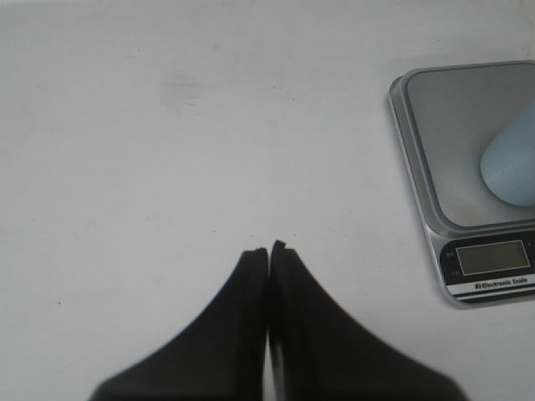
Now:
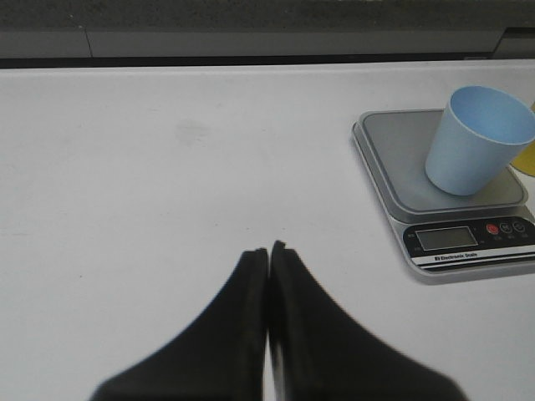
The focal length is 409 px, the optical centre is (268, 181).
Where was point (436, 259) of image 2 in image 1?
[477, 287]
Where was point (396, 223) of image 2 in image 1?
[433, 236]
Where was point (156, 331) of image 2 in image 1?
hidden
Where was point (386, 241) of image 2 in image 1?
[417, 252]
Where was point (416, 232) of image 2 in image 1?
[457, 250]
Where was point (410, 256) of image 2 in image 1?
[446, 283]
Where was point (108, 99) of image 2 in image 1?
[72, 41]
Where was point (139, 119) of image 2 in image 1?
[114, 73]
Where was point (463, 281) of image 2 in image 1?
[503, 305]
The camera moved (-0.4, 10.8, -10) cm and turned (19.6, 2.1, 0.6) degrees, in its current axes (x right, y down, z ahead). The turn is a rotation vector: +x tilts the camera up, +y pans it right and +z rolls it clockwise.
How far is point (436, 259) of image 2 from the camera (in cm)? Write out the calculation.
Same point in image 1: (477, 287)
Lens distortion: small
Without the rotation = (477, 287) rotated by (-19.6, -2.1, -0.6) degrees = (493, 451)
Parallax in y = 451 - 259 = 192 px
Pixels from centre = 451 - 181 = 270 px
Depth = (focal length * move down - pixels from centre * move ahead) / parallax = (409 * 10.8 - 270 * (-10)) / 192 = (4417.2 - (-2700)) / 192 = 7117.2 / 192 = 37.1 cm
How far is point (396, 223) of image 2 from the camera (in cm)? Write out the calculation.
Same point in image 1: (433, 236)
Lens distortion: small
Without the rotation = (433, 236) rotated by (-19.6, -2.1, -0.6) degrees = (435, 388)
Parallax in y = 388 - 223 = 165 px
Pixels from centre = 388 - 181 = 207 px
Depth = (focal length * move down - pixels from centre * move ahead) / parallax = (409 * 10.8 - 207 * (-10)) / 165 = (4417.2 - (-2070)) / 165 = 6487.2 / 165 = 39.3 cm
